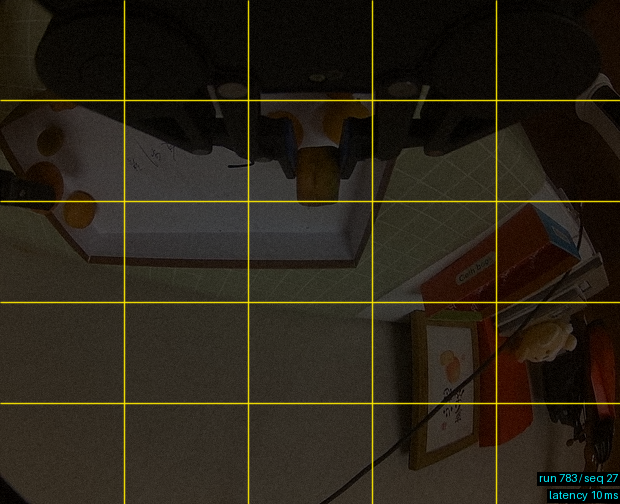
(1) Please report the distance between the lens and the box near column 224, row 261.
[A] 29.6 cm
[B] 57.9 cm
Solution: A
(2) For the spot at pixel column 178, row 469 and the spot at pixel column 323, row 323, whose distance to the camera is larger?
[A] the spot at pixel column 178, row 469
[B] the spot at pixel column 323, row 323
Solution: B
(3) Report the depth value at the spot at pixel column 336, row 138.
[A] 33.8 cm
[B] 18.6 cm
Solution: B
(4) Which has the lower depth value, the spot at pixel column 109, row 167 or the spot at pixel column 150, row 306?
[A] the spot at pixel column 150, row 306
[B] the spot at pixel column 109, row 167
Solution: B
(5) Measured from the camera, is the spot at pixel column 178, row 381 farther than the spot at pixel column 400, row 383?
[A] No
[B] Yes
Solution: A
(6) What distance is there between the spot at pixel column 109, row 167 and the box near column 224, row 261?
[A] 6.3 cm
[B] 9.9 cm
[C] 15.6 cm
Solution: C
